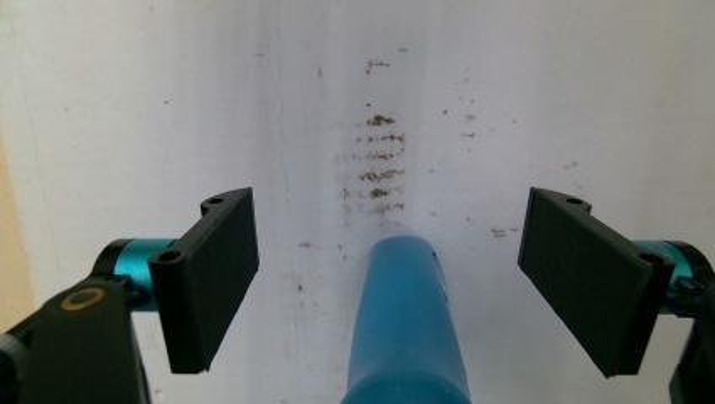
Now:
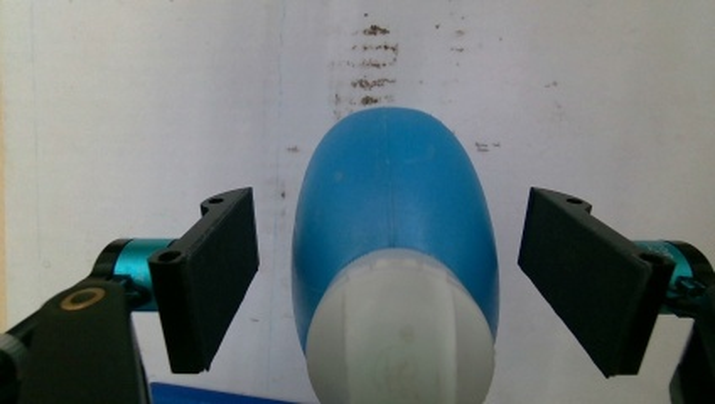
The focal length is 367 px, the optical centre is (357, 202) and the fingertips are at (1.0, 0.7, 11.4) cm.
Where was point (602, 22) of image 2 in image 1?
[626, 96]
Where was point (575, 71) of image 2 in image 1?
[597, 150]
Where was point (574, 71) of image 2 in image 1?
[595, 150]
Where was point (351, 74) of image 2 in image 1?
[358, 168]
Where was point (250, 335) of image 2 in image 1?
out of view
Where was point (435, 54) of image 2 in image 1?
[445, 141]
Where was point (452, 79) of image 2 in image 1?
[464, 166]
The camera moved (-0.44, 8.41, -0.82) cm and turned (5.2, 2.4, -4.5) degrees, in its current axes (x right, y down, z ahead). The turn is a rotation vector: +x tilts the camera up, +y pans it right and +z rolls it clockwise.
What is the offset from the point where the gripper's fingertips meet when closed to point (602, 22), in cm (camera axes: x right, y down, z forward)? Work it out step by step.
In image 1: (626, 96)
Lens distortion: small
With the camera's turn undone = (626, 96) rotated by (-5.2, -2.4, 4.5) degrees = (604, 153)
Parallax in y = 153 - 22 = 131 px
Pixels from centre = 153 - 202 = -49 px
Depth = (focal length * move down - pixels from centre * move ahead) / parallax = (367 * 8.41 - (-49) * (-0.82)) / 131 = (3086.47 - 40.18) / 131 = 3046.29 / 131 = 23.3 cm
Right of the camera ≈ 15.7 cm
Down from the camera ≈ -11.6 cm
From the fingertips = (right, down, depth) - fingertips = (15.7, -11.6, 23.3) - (1.0, 0.7, 11.4) = (14.7, -12.3, 11.9) cm
Between the fingers? no
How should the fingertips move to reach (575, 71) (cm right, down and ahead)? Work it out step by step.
In image 1: (597, 150)
Lens distortion: small
With the camera's turn undone = (597, 150) rotated by (-5.2, -2.4, 4.5) degrees = (576, 202)
Parallax in y = 202 - 71 = 131 px
Pixels from centre = 202 - 202 = 0 px
Depth = (focal length * move down - pixels from centre * move ahead) / parallax = (367 * 8.41 - 0 * (-0.82)) / 131 = (3086.47 - 0) / 131 = 3086.47 / 131 = 23.6 cm
Right of the camera ≈ 14.2 cm
Down from the camera ≈ -8.5 cm
From the fingertips = (right, down, depth) - fingertips = (14.2, -8.5, 23.6) - (1.0, 0.7, 11.4) = (13.2, -9.2, 12.2) cm
Between the fingers? no
